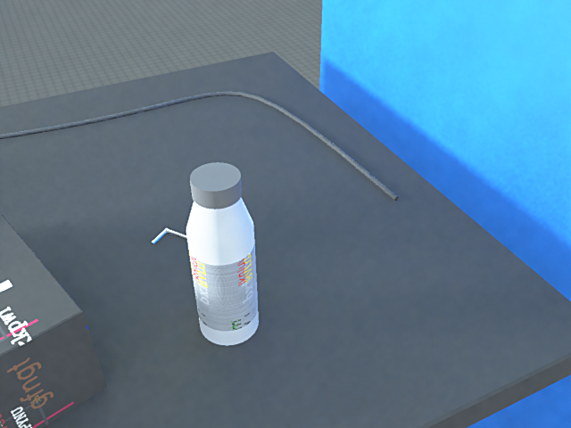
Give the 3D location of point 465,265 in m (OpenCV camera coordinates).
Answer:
(0.144, 0.041, 0.474)

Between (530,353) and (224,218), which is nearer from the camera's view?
(224,218)

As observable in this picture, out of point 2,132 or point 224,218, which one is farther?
point 2,132

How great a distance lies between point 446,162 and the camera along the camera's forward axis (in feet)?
2.183

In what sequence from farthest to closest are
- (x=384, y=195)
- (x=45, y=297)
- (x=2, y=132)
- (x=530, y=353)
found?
(x=2, y=132)
(x=384, y=195)
(x=530, y=353)
(x=45, y=297)

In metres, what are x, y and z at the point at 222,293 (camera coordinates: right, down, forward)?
(-0.040, 0.051, 0.380)

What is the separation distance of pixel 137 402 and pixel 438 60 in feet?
1.505

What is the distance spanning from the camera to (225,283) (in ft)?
1.229

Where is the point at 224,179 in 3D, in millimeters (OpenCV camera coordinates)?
(-36, -20, 346)

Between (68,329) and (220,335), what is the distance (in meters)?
0.106

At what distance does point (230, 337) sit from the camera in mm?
407

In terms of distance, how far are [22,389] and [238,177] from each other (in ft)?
0.566

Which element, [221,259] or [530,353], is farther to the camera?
[530,353]

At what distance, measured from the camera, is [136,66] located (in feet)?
8.619

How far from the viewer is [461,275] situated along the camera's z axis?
1.524 feet

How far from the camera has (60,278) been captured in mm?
465

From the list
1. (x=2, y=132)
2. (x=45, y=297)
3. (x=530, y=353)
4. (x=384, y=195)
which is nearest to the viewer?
(x=45, y=297)

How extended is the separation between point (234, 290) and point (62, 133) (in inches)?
14.23

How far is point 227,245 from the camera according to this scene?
1.170 feet

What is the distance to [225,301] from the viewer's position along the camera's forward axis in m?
0.385

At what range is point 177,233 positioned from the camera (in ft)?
1.652

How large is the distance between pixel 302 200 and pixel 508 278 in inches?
7.44

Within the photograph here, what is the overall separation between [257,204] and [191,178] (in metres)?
0.194
